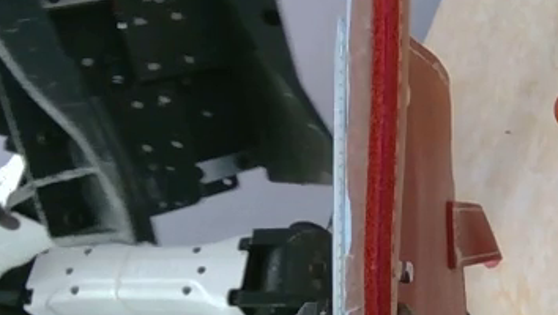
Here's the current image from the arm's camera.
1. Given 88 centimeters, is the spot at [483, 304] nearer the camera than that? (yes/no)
yes
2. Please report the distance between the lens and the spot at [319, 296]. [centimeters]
approx. 50.3 centimeters
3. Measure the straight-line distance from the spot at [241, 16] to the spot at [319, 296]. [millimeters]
approx. 287 millimeters
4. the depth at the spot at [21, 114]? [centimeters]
approx. 26.1 centimeters
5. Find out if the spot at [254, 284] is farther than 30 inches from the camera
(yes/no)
no
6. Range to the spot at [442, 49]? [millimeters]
approx. 712 millimeters
